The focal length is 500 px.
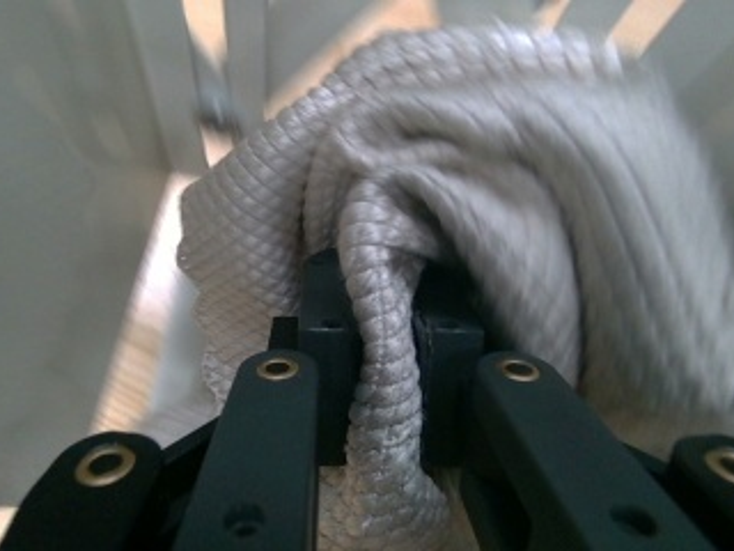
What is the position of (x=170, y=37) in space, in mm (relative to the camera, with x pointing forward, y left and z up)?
(168, 68, 83)

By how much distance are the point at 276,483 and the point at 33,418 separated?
9.2cm

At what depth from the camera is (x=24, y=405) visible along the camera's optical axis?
4.40 inches

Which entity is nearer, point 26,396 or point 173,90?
point 26,396

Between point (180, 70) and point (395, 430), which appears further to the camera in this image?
point (180, 70)

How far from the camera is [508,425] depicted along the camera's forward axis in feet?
0.210

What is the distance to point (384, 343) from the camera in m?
0.080

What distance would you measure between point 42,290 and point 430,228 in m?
0.102

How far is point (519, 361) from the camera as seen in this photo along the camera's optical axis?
0.252ft

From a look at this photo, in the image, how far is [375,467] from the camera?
80 mm

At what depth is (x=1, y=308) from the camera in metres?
0.118

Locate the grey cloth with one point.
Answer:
[482, 207]

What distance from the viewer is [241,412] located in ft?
0.204

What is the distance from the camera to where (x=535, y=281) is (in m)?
0.086

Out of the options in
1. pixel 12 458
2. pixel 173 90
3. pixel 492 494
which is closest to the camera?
pixel 492 494

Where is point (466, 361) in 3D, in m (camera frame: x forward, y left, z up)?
(0.081, -0.016, -0.014)

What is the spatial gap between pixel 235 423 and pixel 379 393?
2.6 centimetres
